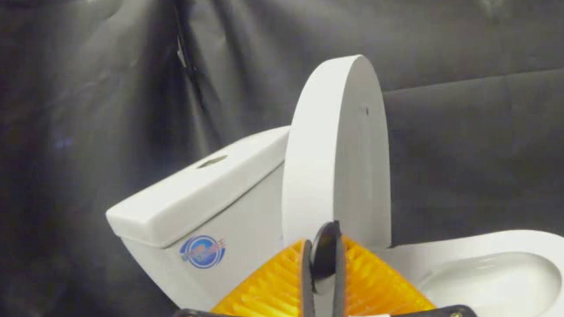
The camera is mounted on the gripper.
Looking at this photo, would you say pixel (268, 313) is nearer to the camera than the tank seen at (203, 198)? Write 1 for yes and 0 for no.
Answer:
1
Is the round blue sticker seen at (202, 251) located more distant from the camera compared to pixel (273, 76)? Write 1 for yes and 0 for no.
Answer:
0
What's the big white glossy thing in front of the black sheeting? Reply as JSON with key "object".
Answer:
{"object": "toilet"}
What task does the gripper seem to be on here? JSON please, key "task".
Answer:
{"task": "probably working on a toilet, such as moving its lid or cleaning it; the exact step isn't clear"}
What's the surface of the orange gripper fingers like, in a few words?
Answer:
ribbed, with parallel ridges
What is the depth value of pixel (223, 176)?
Answer:
Roughly 28.9 cm.
Between pixel (217, 314) and pixel (228, 266), which is further from where the shot was taken?
Answer:
Pixel (228, 266) is deeper.
